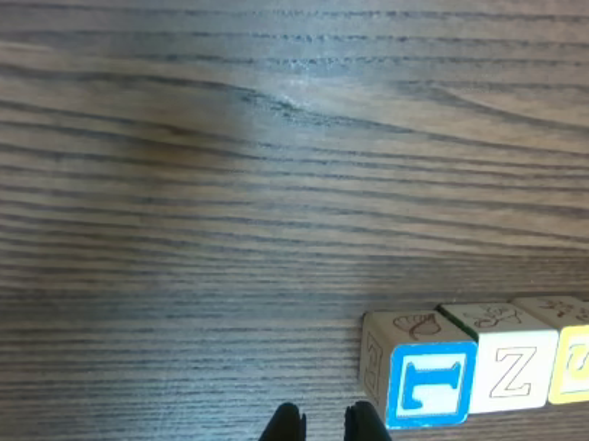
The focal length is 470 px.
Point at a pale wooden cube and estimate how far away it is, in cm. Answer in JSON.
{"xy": [517, 341], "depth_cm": 15.6}
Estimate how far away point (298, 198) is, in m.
0.159
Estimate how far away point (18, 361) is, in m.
0.153
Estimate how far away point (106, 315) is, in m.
0.155
